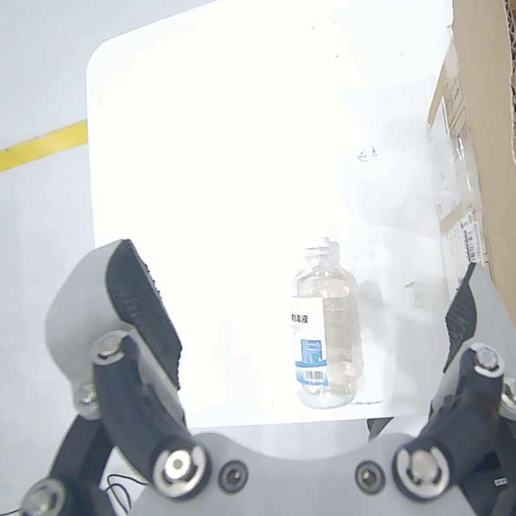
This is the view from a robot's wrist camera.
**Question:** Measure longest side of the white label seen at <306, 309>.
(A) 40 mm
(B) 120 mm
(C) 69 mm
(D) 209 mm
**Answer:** (C) 69 mm

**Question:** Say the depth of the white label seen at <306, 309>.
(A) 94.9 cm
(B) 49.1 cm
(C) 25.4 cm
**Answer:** (C) 25.4 cm

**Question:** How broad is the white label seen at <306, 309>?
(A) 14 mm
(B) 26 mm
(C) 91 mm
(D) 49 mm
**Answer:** (B) 26 mm

